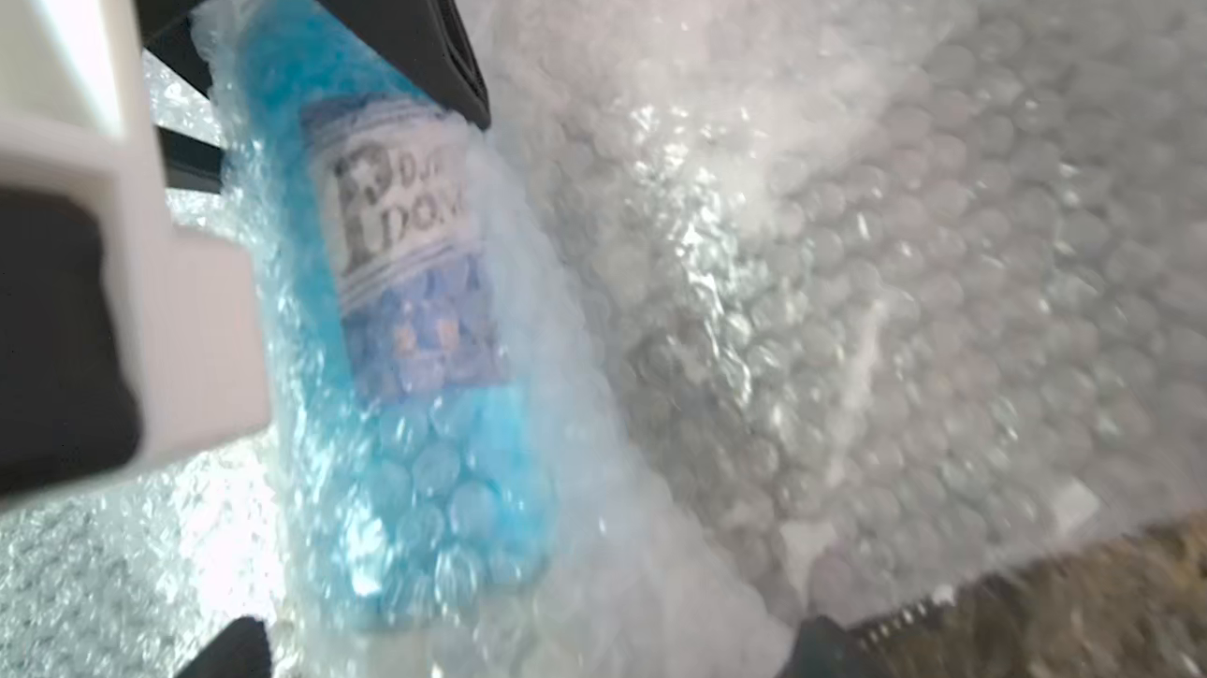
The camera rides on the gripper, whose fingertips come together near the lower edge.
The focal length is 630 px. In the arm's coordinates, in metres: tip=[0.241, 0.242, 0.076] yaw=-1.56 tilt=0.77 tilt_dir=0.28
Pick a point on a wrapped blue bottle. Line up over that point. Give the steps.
Wrapped blue bottle: pixel (413, 332)
Going straight down, the gripper lands at: (596, 585)
Gap right in the image ≈ -0.030 m
Gap up in the image ≈ 0.050 m
Image right, in the arm's axes = (cos(yaw), sin(yaw)) = (cos(-1.56), sin(-1.56)) = (0.011, -1.000)
Image up, in the arm's axes = (-sin(yaw), cos(yaw)) = (1.000, 0.011)
Move = gap right * image right + gap up * image up = -0.030 * (0.011, -1.000) + 0.050 * (1.000, 0.011) = (0.050, 0.031) m
New position = tip + move = (0.241, 0.242) + (0.050, 0.031) = (0.291, 0.273) m
Distance to move = sqrt(0.050^2 + 0.031^2) = 0.059 m
Lined up before the move (within 0.02 m)? 0.059 >= 0.02, so no
